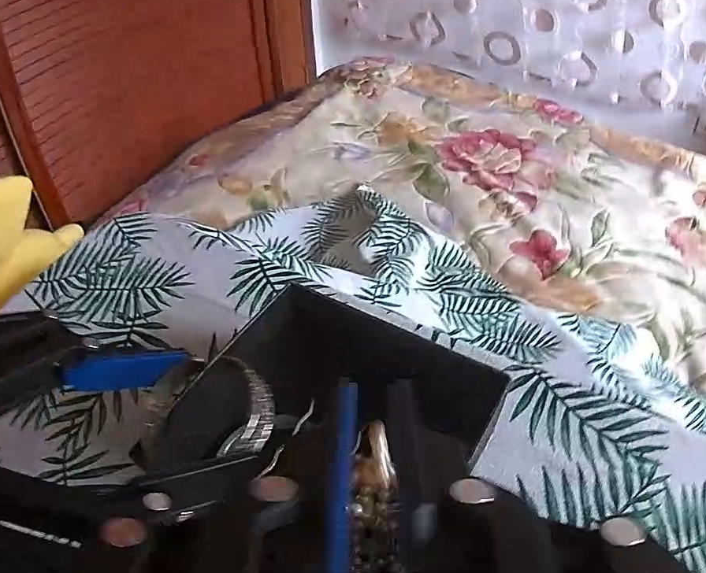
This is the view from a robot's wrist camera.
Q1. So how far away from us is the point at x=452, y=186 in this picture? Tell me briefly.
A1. That's 89.7 cm.

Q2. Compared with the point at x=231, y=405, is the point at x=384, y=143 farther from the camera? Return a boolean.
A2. true

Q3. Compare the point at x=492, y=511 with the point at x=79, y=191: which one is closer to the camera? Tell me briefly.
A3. The point at x=492, y=511 sits closer.

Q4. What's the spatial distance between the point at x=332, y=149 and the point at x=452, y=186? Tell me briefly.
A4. I'd say 26.5 cm.

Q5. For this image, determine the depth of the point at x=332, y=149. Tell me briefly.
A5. The depth is 98.4 cm.

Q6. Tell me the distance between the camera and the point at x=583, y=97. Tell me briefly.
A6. The camera is 167.5 cm from the point at x=583, y=97.

